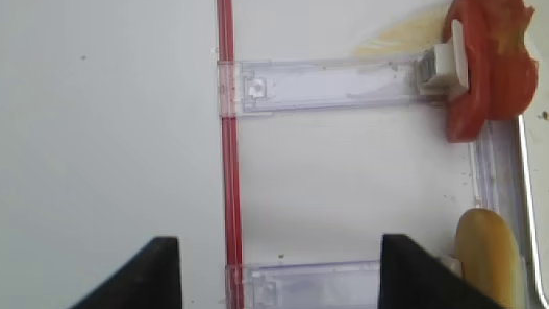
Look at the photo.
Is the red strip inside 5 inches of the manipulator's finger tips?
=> no
